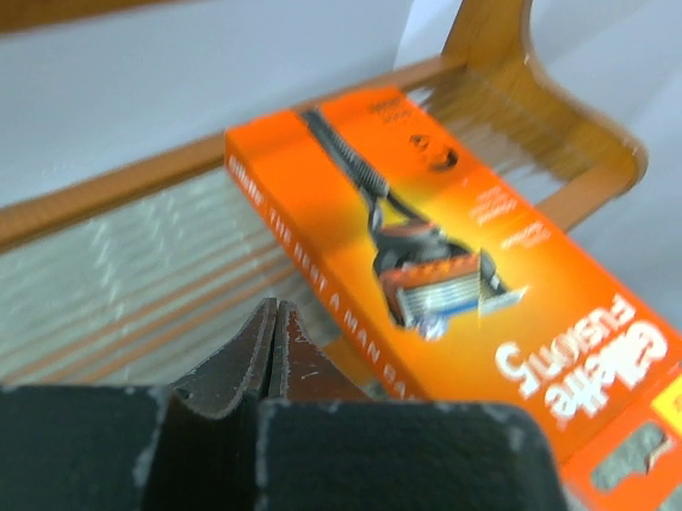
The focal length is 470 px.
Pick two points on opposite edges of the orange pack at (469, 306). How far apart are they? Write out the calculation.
Actual size ~ 18.4 cm
Endpoints: (256, 120), (606, 425)
Apparent size = sqrt((606 - 256)**2 + (425 - 120)**2) = 464 px
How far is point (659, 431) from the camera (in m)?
0.150
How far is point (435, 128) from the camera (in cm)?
22.7
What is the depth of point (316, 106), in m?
0.231
